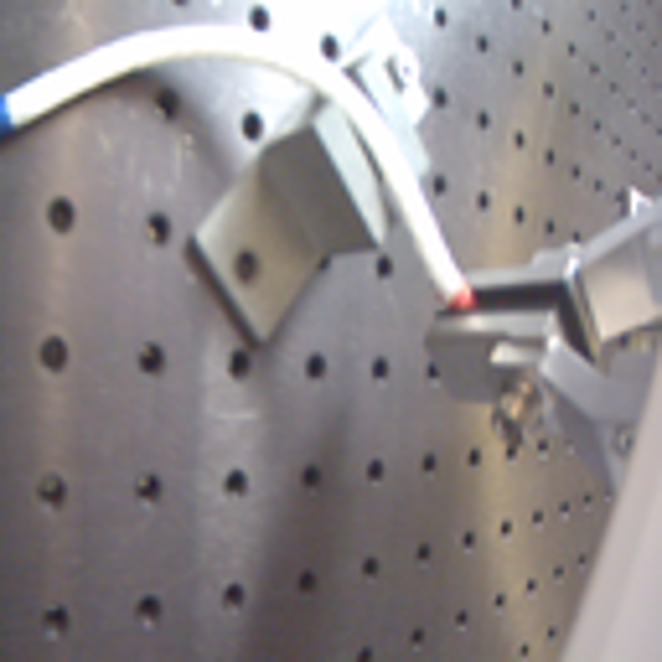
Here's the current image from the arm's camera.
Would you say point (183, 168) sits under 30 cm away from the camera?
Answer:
yes
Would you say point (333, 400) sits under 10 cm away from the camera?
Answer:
no
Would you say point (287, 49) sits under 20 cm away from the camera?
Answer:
yes
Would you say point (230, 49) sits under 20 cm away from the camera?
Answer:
yes
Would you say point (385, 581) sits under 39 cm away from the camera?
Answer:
yes
